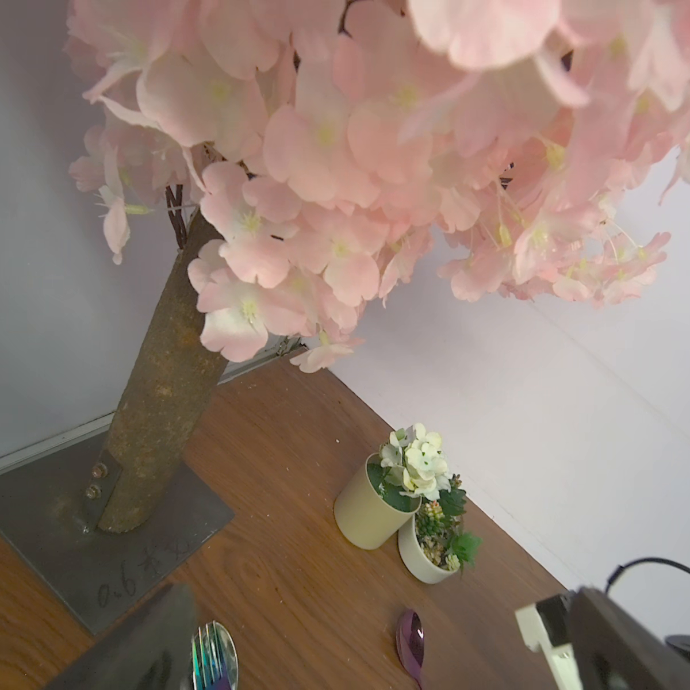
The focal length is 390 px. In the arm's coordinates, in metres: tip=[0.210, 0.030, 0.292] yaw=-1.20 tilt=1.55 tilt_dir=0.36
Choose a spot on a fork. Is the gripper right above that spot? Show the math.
Fork: at (206, 664)
Where the gripper would land: below the picture
Offset right in the picture ≈ 0.038 m
Offset up in the picture ≈ 0.097 m
Picture right, in the arm's axes = (cos(yaw), sin(yaw)) = (cos(-1.20), sin(-1.20)) = (0.362, -0.932)
Picture up, in the arm's axes = (-sin(yaw), cos(yaw)) = (0.932, 0.362)
Move = offset right * picture right + offset up * picture up = 0.038 * (0.362, -0.932) + 0.097 * (0.932, 0.362) = (0.104, 0.000) m
New position = tip + move = (0.210, 0.030) + (0.104, 0.000) = (0.314, 0.030) m
Length of the move = sqrt(0.104^2 + 0.000^2) = 0.104 m
Lined up (within 0.02 m)? 0.104 >= 0.02, so no
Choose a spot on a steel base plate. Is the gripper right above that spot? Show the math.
Steel base plate: at (98, 568)
Where the gripper would land: below the picture
Offset right in the picture ≈ -0.062 m
Offset up in the picture ≈ 0.135 m
Picture right, in the arm's axes = (cos(yaw), sin(yaw)) = (cos(-1.20), sin(-1.20)) = (0.362, -0.932)
Picture up, in the arm's axes = (-sin(yaw), cos(yaw)) = (0.932, 0.362)
Move = offset right * picture right + offset up * picture up = -0.062 * (0.362, -0.932) + 0.135 * (0.932, 0.362) = (0.103, 0.107) m
New position = tip + move = (0.210, 0.030) + (0.103, 0.107) = (0.313, 0.137) m
Length of the move = sqrt(0.103^2 + 0.107^2) = 0.149 m
Lined up (within 0.02 m)? 0.149 >= 0.02, so no
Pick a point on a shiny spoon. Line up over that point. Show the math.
Shiny spoon: at (409, 631)
Where the gripper would land: below the picture
Offset right in the picture ≈ 0.226 m
Offset up in the picture ≈ 0.177 m
Picture right, in the arm's axes = (cos(yaw), sin(yaw)) = (cos(-1.20), sin(-1.20)) = (0.362, -0.932)
Picture up, in the arm's axes = (-sin(yaw), cos(yaw)) = (0.932, 0.362)
Move = offset right * picture right + offset up * picture up = 0.226 * (0.362, -0.932) + 0.177 * (0.932, 0.362) = (0.247, -0.147) m
New position = tip + move = (0.210, 0.030) + (0.247, -0.147) = (0.457, -0.117) m
Length of the move = sqrt(0.247^2 + (-0.147)^2) = 0.287 m
Lined up already (within 0.02 m)? 0.287 >= 0.02, so no
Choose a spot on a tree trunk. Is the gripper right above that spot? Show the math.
Tree trunk: at (175, 375)
Where the gripper would land: below the picture
Offset right in the picture ≈ -0.083 m
Offset up in the picture ≈ 0.146 m
Picture right, in the arm's axes = (cos(yaw), sin(yaw)) = (cos(-1.20), sin(-1.20)) = (0.362, -0.932)
Picture up, in the arm's axes = (-sin(yaw), cos(yaw)) = (0.932, 0.362)
Move = offset right * picture right + offset up * picture up = -0.083 * (0.362, -0.932) + 0.146 * (0.932, 0.362) = (0.106, 0.130) m
New position = tip + move = (0.210, 0.030) + (0.106, 0.130) = (0.316, 0.160) m
Length of the move = sqrt(0.106^2 + 0.130^2) = 0.168 m
Lined up (within 0.02 m)? 0.168 >= 0.02, so no
